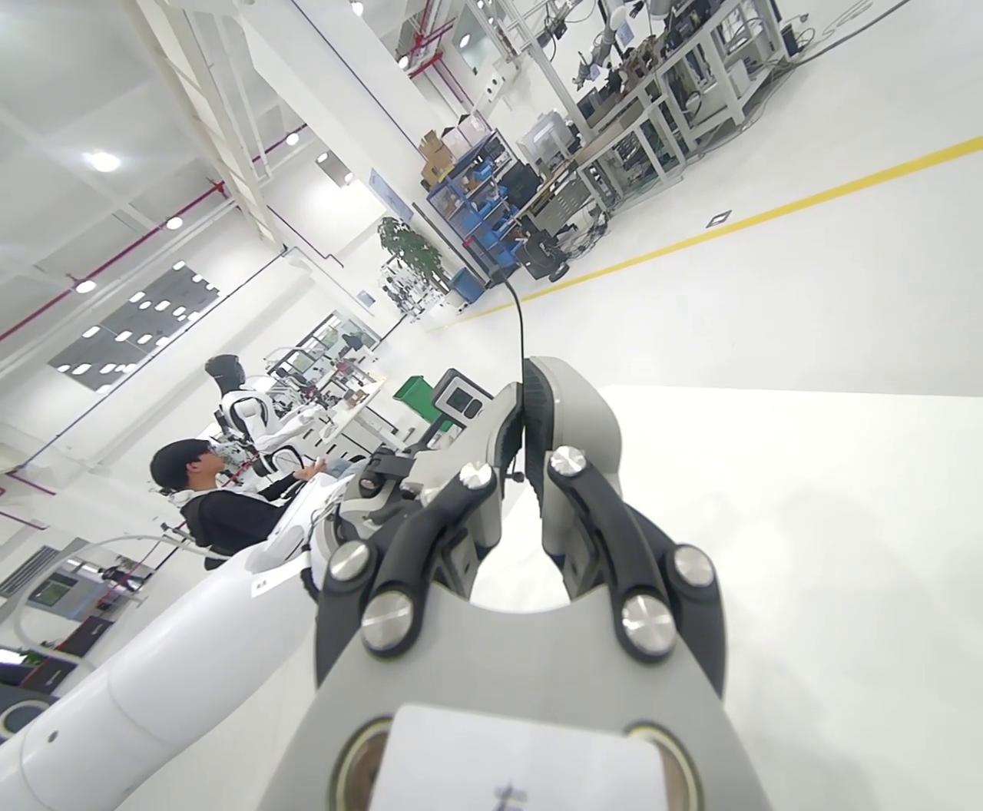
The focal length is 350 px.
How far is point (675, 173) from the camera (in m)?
3.263
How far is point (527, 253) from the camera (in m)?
3.878
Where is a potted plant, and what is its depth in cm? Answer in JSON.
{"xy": [397, 237], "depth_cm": 520.0}
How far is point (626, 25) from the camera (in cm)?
301.2
